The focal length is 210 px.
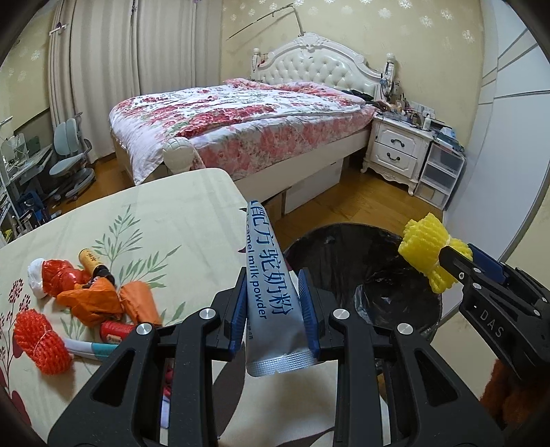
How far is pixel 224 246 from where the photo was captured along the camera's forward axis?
9.28 inches

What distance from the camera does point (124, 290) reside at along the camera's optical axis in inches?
6.07

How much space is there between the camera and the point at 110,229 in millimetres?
240

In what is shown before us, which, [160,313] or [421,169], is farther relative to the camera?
[421,169]

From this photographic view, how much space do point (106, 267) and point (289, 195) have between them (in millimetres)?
1081

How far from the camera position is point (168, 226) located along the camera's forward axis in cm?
25.2

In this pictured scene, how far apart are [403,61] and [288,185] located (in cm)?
177.9

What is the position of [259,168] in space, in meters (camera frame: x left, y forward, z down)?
(0.065, 0.839, -0.216)

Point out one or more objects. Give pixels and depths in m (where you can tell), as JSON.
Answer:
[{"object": "silver camel milk powder sachet", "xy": [266, 275], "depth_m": 0.099}, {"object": "red foam net", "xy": [39, 340]}, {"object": "tablecloth", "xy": [164, 220], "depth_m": 0.260}]

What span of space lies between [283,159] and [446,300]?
35.34 inches

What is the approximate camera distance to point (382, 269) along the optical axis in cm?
37.5

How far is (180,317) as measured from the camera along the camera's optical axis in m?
0.163

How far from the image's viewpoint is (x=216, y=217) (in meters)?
0.273

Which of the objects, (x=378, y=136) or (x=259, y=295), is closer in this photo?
(x=259, y=295)

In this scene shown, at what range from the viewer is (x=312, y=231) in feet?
1.164

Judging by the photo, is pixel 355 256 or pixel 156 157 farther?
pixel 156 157

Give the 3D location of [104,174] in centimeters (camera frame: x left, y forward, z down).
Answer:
(190.2, 174.4, -53.3)

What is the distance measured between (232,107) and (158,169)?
493 millimetres
